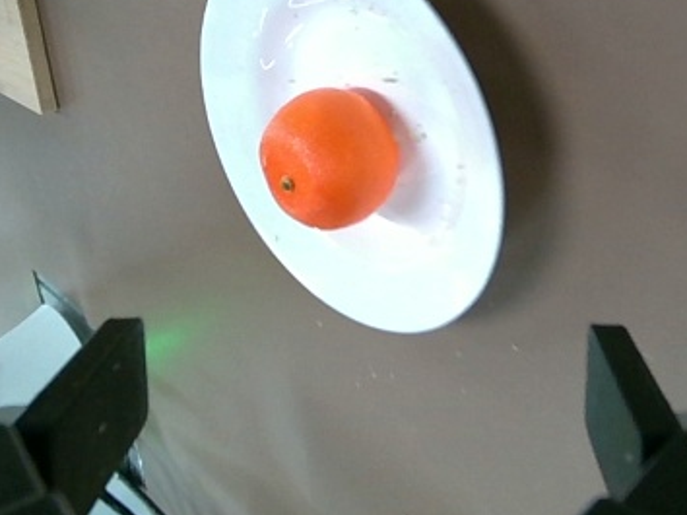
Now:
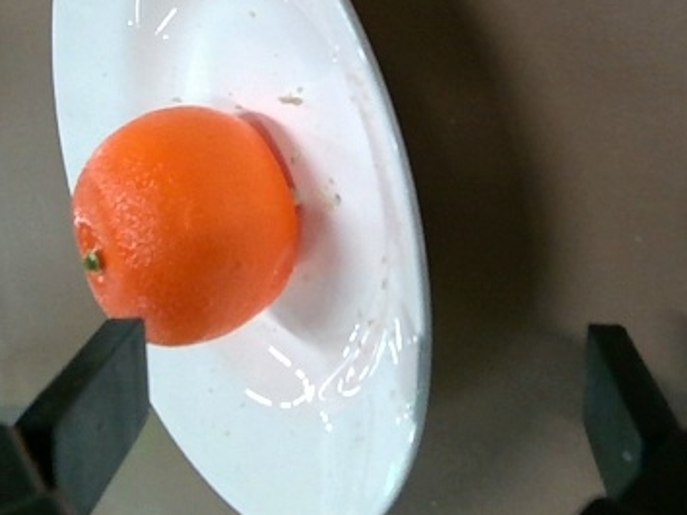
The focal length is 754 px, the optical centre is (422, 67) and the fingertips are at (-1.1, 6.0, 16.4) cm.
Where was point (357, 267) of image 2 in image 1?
[438, 174]
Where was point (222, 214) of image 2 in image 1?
[365, 150]
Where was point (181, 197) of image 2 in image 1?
[342, 142]
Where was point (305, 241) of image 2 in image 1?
[401, 163]
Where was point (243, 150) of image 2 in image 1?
[366, 112]
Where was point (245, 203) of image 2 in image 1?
[374, 143]
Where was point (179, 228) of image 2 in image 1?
[344, 160]
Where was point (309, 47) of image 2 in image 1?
[402, 49]
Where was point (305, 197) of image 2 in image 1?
[400, 136]
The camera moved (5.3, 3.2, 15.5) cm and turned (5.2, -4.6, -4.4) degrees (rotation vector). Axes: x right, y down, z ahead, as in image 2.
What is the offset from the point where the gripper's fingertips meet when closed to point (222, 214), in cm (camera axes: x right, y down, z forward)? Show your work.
Same point in image 1: (365, 150)
Lens distortion: small
With the camera's turn undone = (365, 150) rotated by (-5.2, 4.6, 4.4) degrees = (416, 217)
Shift in x = 416 - 222 = 194 px
Pixels from centre = 416 - 422 = -6 px
Depth = (focal length * move right - pixels from centre * move ahead) / shift = (754 * 5.3 - (-6) * 15.5) / 194 = (3996.2 - (-93)) / 194 = 4089.2 / 194 = 21.1 cm
Right of the camera = (x - centre x) * depth / focal length = (222 - 422) * 21.1 / 754 = -5.6 cm
Down from the camera = (y - centre y) * depth / focal length = (214 - 67) * 21.1 / 754 = 4.1 cm
Offset = (right, down, depth) - fingertips = (-5.6, 4.1, 21.1) - (-1.1, 6.0, 16.4) = (-4.5, -1.9, 4.7) cm
Between the fingers? no
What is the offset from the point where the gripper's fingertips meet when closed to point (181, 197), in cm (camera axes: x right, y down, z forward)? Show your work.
Same point in image 1: (342, 142)
Lens distortion: small
With the camera's turn undone = (342, 142) rotated by (-5.2, 4.6, 4.4) degrees = (394, 207)
Shift in x = 394 - 181 = 213 px
Pixels from centre = 394 - 422 = -28 px
Depth = (focal length * move right - pixels from centre * move ahead) / shift = (754 * 5.3 - (-28) * 15.5) / 213 = (3996.2 - (-434)) / 213 = 4430.2 / 213 = 20.8 cm
Right of the camera = (x - centre x) * depth / focal length = (181 - 422) * 20.8 / 754 = -6.6 cm
Down from the camera = (y - centre y) * depth / focal length = (197 - 67) * 20.8 / 754 = 3.6 cm
Offset = (right, down, depth) - fingertips = (-6.6, 3.6, 20.8) - (-1.1, 6.0, 16.4) = (-5.5, -2.4, 4.4) cm
Between the fingers? no
